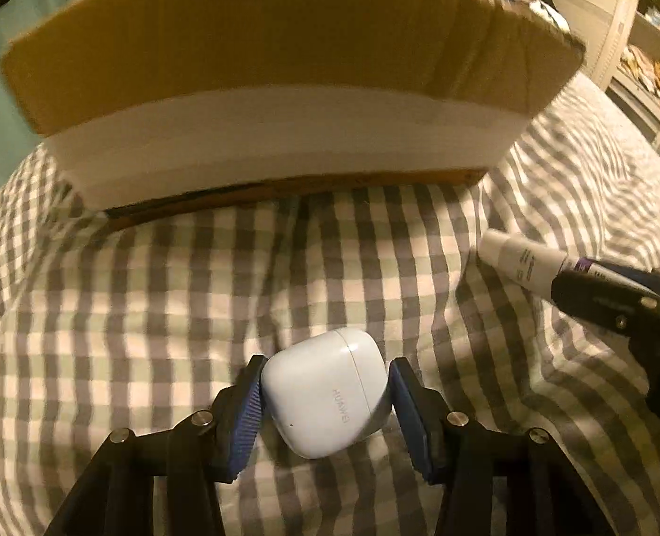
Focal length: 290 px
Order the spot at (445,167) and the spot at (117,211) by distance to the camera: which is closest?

spot at (117,211)

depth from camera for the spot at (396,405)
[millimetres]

96

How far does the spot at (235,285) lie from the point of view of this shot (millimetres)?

119

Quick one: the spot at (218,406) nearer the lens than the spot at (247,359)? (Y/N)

Y

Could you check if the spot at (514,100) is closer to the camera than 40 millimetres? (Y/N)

N

